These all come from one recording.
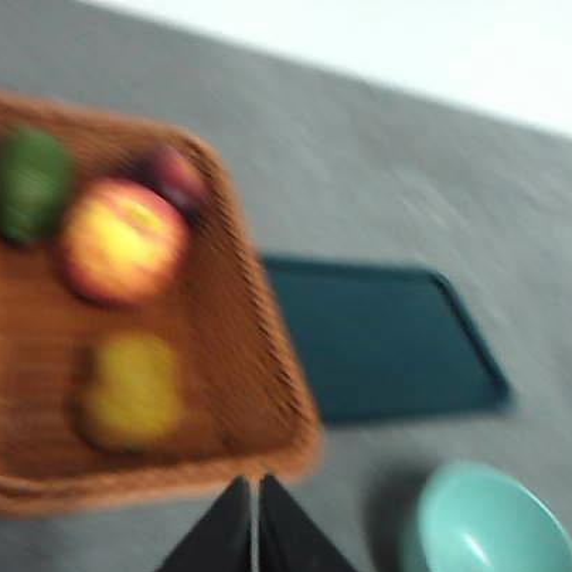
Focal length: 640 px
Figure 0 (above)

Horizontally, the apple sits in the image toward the left.
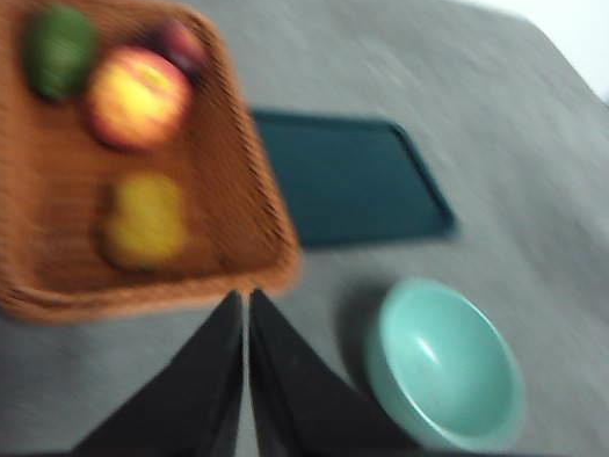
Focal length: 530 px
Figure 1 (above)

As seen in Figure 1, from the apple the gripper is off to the right.
